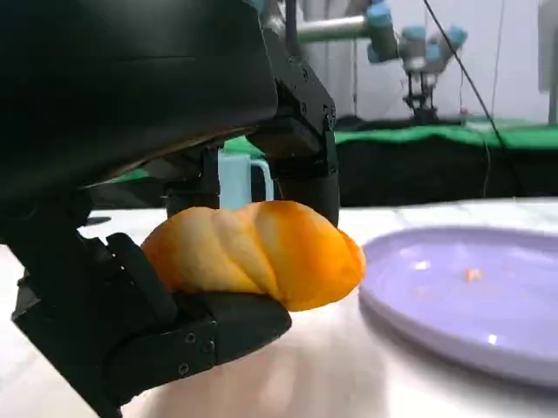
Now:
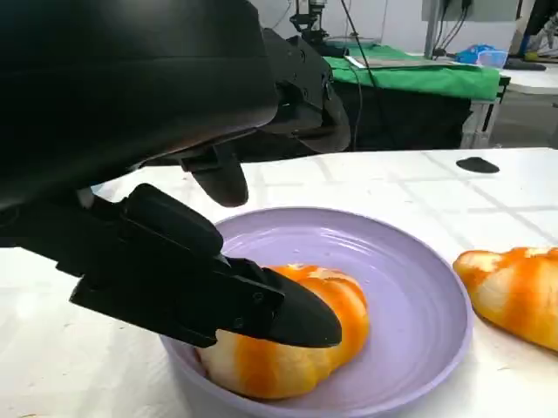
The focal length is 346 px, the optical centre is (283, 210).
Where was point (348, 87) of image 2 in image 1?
[474, 149]
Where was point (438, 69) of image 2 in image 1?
out of view
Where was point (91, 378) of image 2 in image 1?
[297, 338]
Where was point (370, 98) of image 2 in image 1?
[499, 159]
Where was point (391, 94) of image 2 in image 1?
[523, 153]
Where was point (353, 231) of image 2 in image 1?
[528, 249]
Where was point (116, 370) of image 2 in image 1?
[318, 336]
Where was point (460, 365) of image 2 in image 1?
out of view
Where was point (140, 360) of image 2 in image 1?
[339, 331]
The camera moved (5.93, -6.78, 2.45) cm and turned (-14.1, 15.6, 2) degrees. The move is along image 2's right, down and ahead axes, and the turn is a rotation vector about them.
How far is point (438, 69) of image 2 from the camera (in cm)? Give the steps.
Match in image 1: out of view, so can't triangulate
Depth ≈ 79.0 cm
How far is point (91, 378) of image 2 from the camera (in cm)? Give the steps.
Match in image 1: (297, 338)
Lens distortion: small
Without the rotation = (297, 338) rotated by (14.1, -15.6, -2) degrees = (206, 250)
Disparity in y = 250 - 378 = -128 px
Pixels from centre = 250 - 210 = 40 px
Depth = (focal length · move down - pixels from centre · move ahead) / disparity = (346 · (-6.78) - 40 · 2.45) / (-128) = (-2345.88 - 98) / (-128) = -2443.88 / (-128) = 19.1 cm
